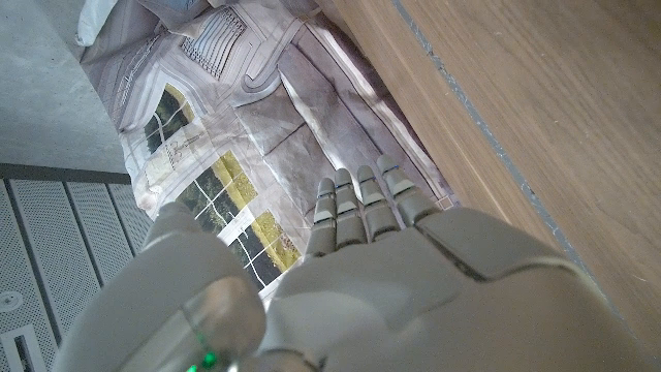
How far away does the point at column 132, row 122 sit from the point where this was shot? I need it in mm. Roughly is fine. Somewhere near 795 mm.
What is the distance between the camera and the point at column 334, row 47? I need it in mm. Roughly is fine. Roughly 596 mm.
In this image, which is closer: the point at column 353, row 18 or the point at column 170, row 32? Closer: the point at column 353, row 18
How far from the camera would you say the point at column 183, row 143 is? I need it in mm. Roughly is fine. Roughly 679 mm.
Quick one: depth of the point at column 253, row 203? I need it in mm. Roughly is fine. About 600 mm from the camera.
Can you tell how far the point at column 297, row 137 is from the camera? I need it in mm. Roughly is fine. 619 mm from the camera.
What's the straight distance from the point at column 334, row 47 over to the point at column 183, row 143? I need it in mm. Roughly is fine. About 498 mm apart.
